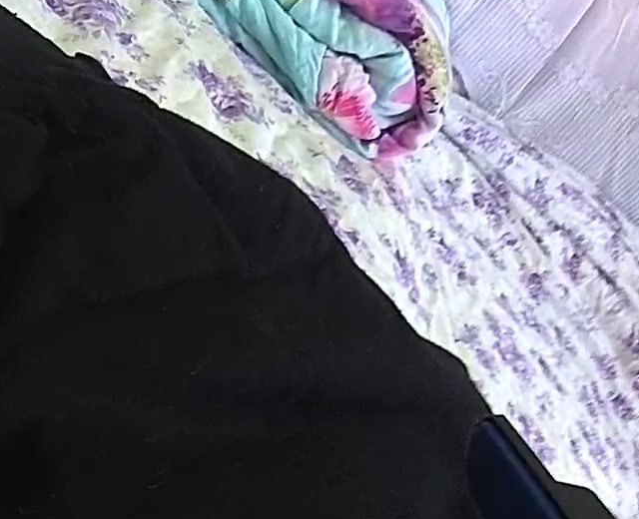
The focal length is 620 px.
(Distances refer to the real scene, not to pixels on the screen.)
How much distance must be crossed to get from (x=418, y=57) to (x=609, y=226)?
0.549 metres

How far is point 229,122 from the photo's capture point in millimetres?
320

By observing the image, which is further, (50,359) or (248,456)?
(248,456)

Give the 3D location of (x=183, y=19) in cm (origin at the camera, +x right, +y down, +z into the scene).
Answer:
(-8.4, -15.4, 36.5)

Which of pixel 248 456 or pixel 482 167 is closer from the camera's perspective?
pixel 248 456

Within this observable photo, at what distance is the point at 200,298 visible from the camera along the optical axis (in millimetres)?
153

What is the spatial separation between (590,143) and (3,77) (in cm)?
85.9

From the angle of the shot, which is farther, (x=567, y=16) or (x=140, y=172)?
(x=567, y=16)

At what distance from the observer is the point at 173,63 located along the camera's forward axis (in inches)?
11.92

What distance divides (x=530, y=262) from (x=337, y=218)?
479 mm

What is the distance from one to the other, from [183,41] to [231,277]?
0.695 ft

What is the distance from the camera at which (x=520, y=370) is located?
486 millimetres

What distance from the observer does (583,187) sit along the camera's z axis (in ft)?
2.730

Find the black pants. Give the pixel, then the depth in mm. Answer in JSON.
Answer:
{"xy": [74, 375], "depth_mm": 122}

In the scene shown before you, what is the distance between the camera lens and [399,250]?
381 mm

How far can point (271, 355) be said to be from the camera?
0.158m

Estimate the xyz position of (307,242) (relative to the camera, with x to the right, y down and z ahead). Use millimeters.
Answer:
(-4, -5, 189)

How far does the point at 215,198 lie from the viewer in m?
0.165
